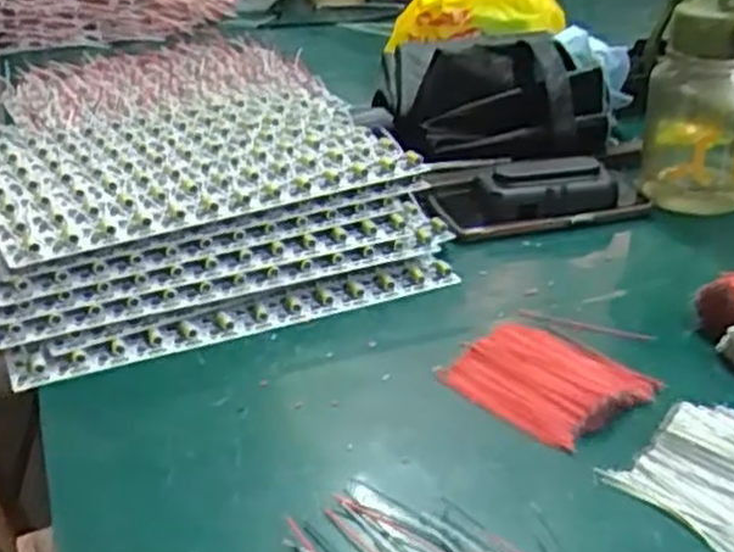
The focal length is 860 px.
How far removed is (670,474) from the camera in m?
0.41

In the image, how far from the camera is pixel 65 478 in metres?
0.41

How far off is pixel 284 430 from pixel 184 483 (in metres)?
0.06

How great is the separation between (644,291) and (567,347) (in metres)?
0.13

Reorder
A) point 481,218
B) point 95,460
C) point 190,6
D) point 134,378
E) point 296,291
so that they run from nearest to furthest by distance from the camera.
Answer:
point 95,460
point 134,378
point 296,291
point 481,218
point 190,6

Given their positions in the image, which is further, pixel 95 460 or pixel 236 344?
pixel 236 344

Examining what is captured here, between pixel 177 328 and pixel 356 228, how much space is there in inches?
5.46

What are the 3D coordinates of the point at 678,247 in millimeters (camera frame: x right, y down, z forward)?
(224, -20, 626)

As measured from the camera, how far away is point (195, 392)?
475mm

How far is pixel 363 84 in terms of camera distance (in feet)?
4.08

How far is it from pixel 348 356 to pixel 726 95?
0.37 meters

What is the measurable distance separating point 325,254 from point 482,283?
4.28 inches

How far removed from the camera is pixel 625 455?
42.4 cm

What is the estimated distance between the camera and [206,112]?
0.72m

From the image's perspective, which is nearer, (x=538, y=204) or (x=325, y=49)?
(x=538, y=204)

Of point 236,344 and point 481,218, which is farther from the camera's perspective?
point 481,218

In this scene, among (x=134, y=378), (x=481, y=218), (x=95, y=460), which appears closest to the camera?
(x=95, y=460)

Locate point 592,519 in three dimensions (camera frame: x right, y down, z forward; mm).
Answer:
(100, 108, 385)

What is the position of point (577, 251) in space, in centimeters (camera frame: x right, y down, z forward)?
(15.5, -1.8, 64.0)

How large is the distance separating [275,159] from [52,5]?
670 millimetres

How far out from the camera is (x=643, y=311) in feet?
1.89

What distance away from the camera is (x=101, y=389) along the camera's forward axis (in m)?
0.48

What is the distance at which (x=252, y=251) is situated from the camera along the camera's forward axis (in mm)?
551
